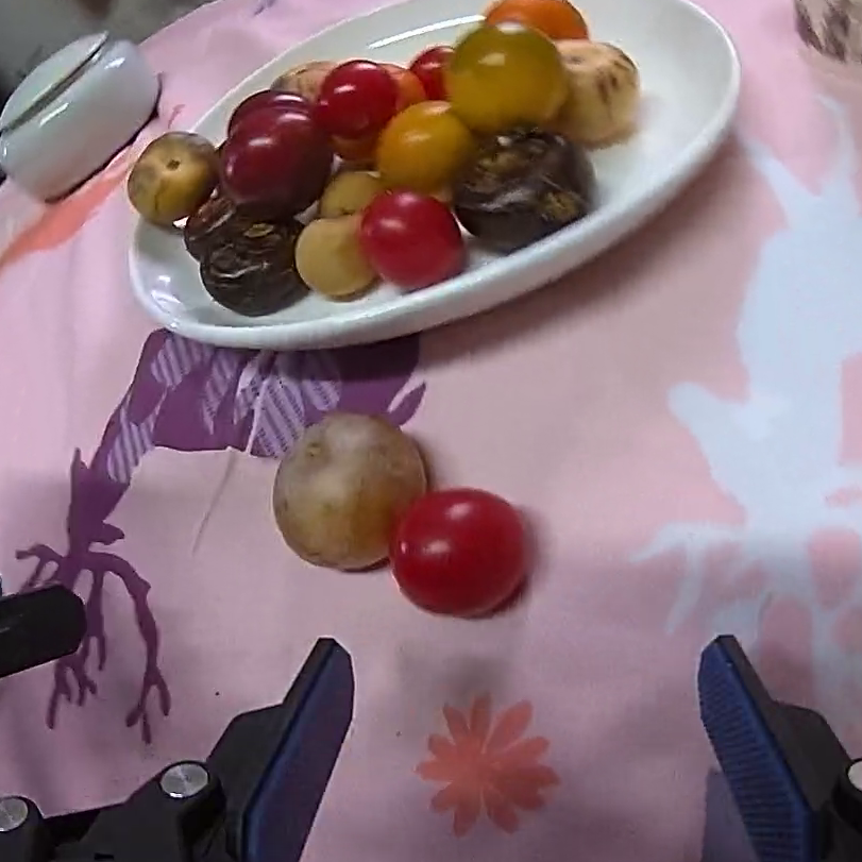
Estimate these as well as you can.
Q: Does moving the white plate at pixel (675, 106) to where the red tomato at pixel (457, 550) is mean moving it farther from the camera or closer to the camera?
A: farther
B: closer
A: B
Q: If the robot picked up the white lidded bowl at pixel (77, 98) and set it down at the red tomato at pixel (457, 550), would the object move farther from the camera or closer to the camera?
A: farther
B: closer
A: B
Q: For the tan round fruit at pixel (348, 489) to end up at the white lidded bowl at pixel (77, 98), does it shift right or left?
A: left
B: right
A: A
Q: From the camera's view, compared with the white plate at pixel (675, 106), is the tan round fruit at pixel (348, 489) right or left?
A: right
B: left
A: B
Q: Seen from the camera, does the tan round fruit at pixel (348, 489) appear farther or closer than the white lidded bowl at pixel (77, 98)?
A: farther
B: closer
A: B
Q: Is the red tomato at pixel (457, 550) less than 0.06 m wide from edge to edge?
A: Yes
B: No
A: A
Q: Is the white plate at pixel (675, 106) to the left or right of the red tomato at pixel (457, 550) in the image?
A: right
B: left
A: A
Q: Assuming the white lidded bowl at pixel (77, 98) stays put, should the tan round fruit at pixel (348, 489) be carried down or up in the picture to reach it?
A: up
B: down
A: A
